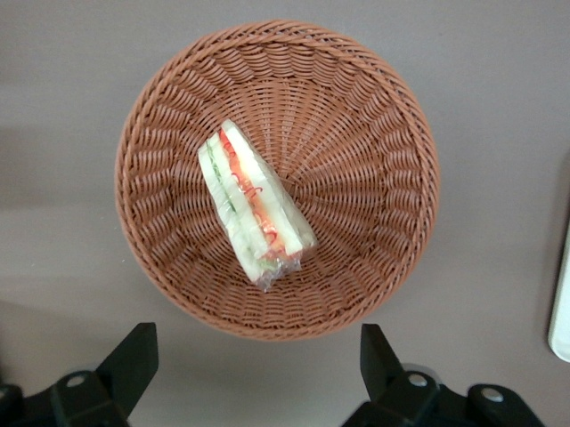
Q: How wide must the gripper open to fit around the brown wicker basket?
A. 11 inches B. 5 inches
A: A
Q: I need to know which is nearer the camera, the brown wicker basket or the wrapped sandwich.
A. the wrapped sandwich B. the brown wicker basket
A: A
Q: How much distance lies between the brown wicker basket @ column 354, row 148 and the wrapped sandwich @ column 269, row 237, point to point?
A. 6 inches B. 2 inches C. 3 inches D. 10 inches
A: A
